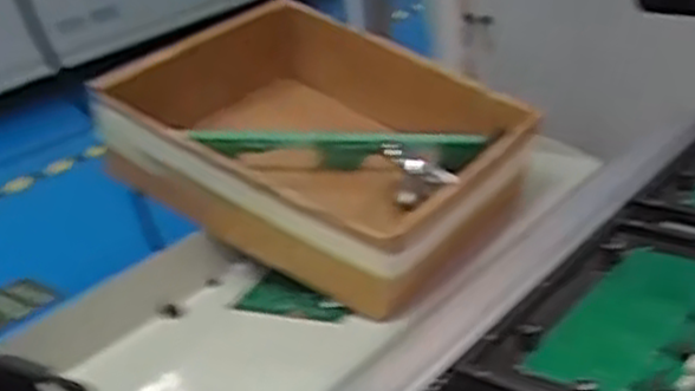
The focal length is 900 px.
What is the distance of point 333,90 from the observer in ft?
3.075

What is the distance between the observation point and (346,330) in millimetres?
665

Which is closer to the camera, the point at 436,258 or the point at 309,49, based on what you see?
the point at 436,258

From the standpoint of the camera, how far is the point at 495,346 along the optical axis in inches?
24.45

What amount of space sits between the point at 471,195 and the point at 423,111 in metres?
0.201

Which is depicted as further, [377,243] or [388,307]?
[388,307]

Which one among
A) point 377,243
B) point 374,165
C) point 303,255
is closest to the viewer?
point 377,243

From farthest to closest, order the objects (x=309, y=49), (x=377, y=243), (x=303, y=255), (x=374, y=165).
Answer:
(x=309, y=49), (x=374, y=165), (x=303, y=255), (x=377, y=243)

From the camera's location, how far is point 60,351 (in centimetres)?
71.0

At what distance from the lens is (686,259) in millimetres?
690

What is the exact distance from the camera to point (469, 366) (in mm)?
609

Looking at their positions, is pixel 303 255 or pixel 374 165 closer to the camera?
pixel 303 255

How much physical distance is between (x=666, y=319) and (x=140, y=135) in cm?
42.1

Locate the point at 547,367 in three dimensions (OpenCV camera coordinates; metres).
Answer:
(0.137, 0.118, 0.602)

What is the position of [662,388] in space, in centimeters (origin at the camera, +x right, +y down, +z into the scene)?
(20.1, 12.3, 55.6)

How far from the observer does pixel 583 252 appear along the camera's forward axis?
0.715 m

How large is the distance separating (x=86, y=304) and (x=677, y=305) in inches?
17.77

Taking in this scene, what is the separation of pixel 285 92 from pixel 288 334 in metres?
0.355

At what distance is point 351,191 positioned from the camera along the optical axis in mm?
814

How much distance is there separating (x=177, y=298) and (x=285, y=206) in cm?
13.8

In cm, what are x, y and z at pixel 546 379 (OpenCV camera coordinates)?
(13.4, 12.4, 59.1)

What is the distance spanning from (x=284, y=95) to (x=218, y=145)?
0.626ft

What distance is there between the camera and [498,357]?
613 mm
